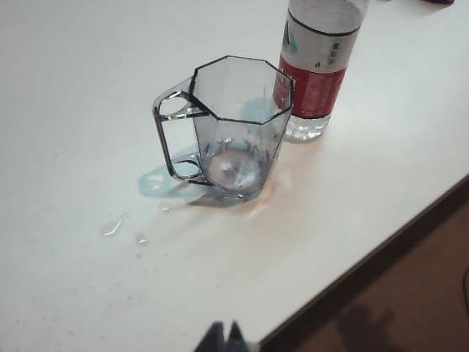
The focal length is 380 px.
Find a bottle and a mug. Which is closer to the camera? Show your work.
Bottle: at (327, 12), depth ≈ 29.8 cm
Mug: at (237, 96), depth ≈ 33.1 cm
Comparison: 29.8 < 33.1
Closer: bottle
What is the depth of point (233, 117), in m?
0.348
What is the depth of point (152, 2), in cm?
53.9
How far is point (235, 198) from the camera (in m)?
0.349
